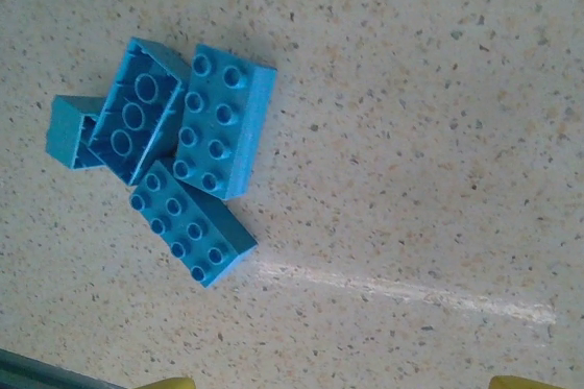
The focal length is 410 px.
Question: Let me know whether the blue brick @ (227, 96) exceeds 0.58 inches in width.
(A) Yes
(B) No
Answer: (A)

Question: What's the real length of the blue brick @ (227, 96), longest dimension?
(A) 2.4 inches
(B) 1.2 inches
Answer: (A)

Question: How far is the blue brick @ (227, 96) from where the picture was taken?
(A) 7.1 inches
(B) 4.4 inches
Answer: (A)

